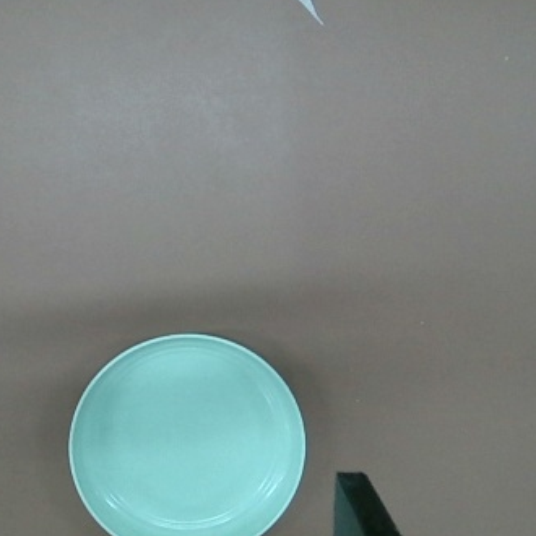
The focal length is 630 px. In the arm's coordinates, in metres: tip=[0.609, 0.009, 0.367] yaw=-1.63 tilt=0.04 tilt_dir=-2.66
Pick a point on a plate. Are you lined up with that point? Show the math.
Plate: pixel (187, 432)
Spot straight below the gripper: (170, 271)
Offset right in the picture ≈ 0.012 m
Offset up in the picture ≈ -0.140 m
Picture right, in the arm's axes = (cos(yaw), sin(yaw)) = (cos(-1.63), sin(-1.63)) = (-0.059, -0.998)
Picture up, in the arm's axes = (-sin(yaw), cos(yaw)) = (0.998, -0.059)
Move = offset right × picture right + offset up × picture up = 0.012 × (-0.059, -0.998) + (-0.140) × (0.998, -0.059) = (-0.140, -0.004) m
Target = tip + move = (0.609, 0.009) + (-0.140, -0.004) = (0.469, 0.005) m
Length of the move = √((-0.140)² + (-0.004)²) = 0.140 m
Lined up (within 0.02 m)? 0.140 ≥ 0.02, so no
